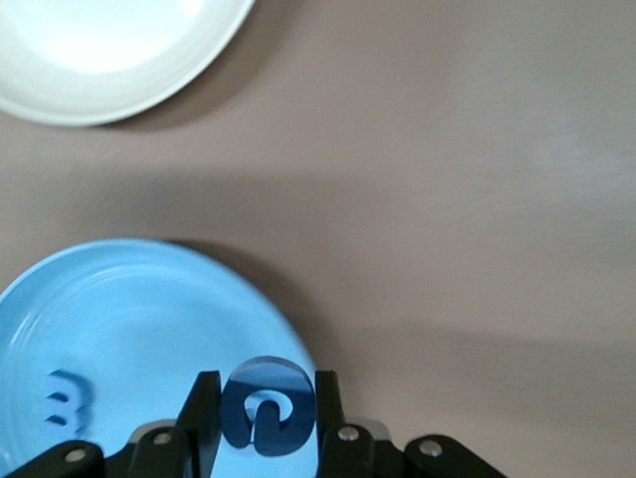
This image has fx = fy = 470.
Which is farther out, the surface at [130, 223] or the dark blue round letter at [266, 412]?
the surface at [130, 223]
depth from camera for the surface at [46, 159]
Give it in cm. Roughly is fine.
about 25 cm
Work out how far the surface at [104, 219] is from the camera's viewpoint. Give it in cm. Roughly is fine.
about 25 cm
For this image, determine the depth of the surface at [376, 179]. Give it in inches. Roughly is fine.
about 9 in
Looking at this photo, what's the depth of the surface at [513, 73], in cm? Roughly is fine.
about 22 cm
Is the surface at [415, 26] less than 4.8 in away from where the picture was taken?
no
